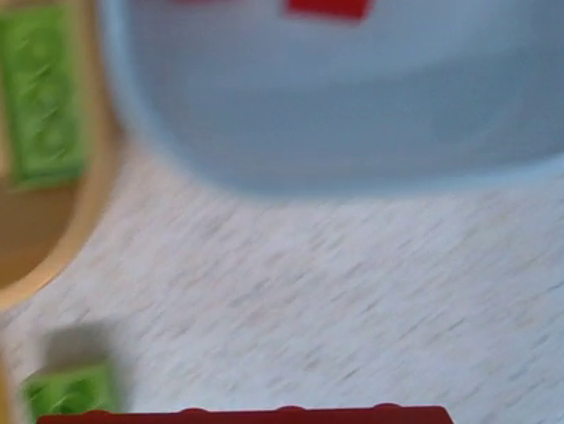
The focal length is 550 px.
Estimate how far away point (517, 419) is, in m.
0.23
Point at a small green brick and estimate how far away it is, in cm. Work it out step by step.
Position in the image: (31, 35)
Opposite edges: (28, 8), (50, 186)
Apparent size = sqrt((50 - 28)**2 + (186 - 8)**2) = 179 px
True size ~ 6.6 cm
Depth = focal length * true size / apparent size = 550 * 6.6 / 179 = 20.3 cm
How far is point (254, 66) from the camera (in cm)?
21.5
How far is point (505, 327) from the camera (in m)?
0.23
